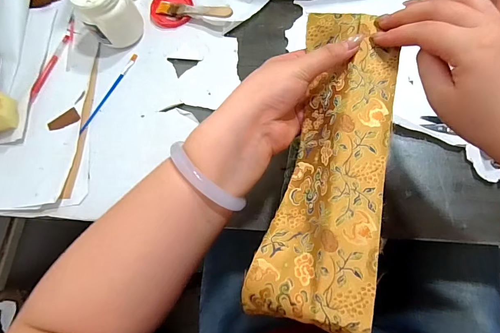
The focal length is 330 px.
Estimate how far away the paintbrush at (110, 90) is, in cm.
49.6
